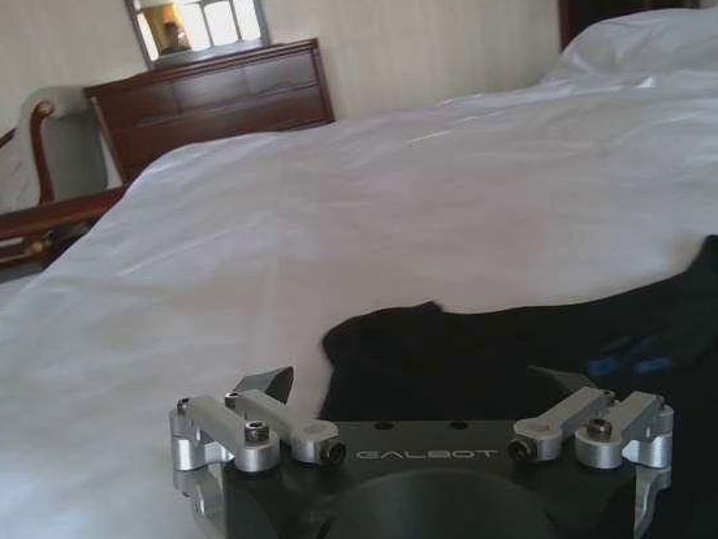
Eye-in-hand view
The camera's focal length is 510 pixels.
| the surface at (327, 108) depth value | 2674 mm |
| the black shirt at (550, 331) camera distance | 262 mm |
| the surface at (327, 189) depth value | 610 mm |
